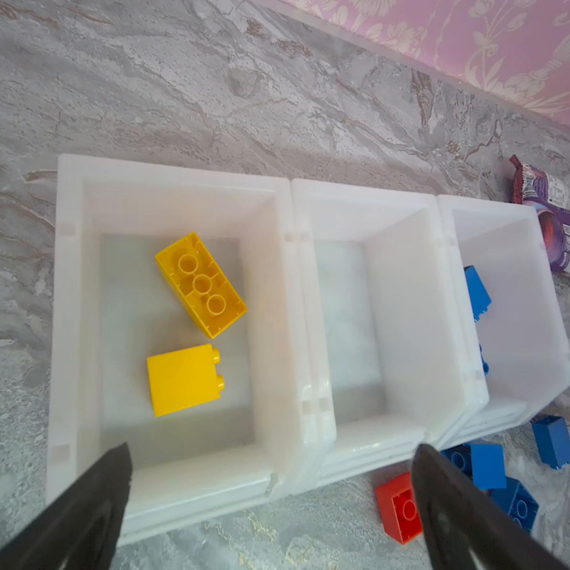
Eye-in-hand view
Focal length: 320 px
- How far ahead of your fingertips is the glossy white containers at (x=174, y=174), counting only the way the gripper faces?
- 0.113 meters.
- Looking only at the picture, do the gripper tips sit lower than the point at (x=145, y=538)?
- No.
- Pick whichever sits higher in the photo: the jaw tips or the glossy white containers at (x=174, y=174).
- The glossy white containers at (x=174, y=174).
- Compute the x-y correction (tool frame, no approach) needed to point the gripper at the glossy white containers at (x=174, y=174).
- Left by 0.049 meters, then up by 0.058 meters.
